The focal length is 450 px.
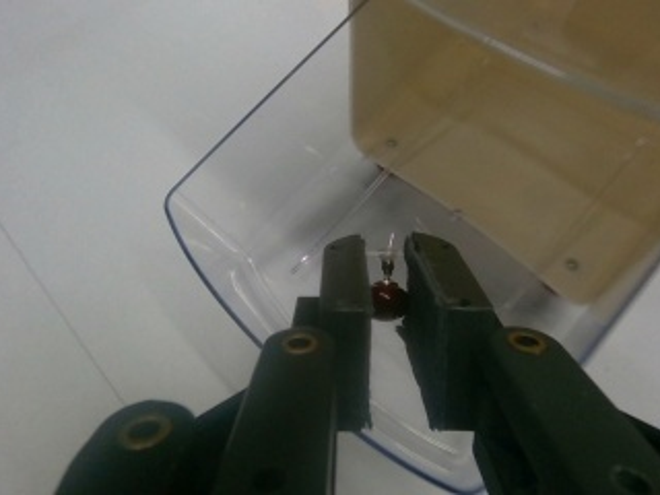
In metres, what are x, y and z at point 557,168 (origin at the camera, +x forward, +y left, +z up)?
(0.196, -0.102, 0.036)

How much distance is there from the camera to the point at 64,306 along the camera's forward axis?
197 mm

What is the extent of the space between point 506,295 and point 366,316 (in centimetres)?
12.5

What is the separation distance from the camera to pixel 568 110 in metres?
0.21

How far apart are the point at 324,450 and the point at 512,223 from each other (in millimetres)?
157

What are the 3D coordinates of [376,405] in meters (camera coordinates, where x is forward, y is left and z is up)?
(0.166, -0.017, -0.059)

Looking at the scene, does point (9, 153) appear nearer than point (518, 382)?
No

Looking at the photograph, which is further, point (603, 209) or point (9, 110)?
point (9, 110)

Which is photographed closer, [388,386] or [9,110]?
[388,386]

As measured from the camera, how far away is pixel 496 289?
0.19 metres

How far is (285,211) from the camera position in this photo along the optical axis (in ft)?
0.70

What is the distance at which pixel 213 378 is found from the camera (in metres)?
0.18

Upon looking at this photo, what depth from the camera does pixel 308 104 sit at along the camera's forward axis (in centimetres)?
24.7

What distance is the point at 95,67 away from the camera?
0.922ft

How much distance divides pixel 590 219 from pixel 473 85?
3.52 inches

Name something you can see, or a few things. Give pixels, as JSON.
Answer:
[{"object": "clear drawer", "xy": [250, 238]}]

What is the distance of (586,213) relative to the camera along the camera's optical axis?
184mm

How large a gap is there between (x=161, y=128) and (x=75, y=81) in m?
0.07
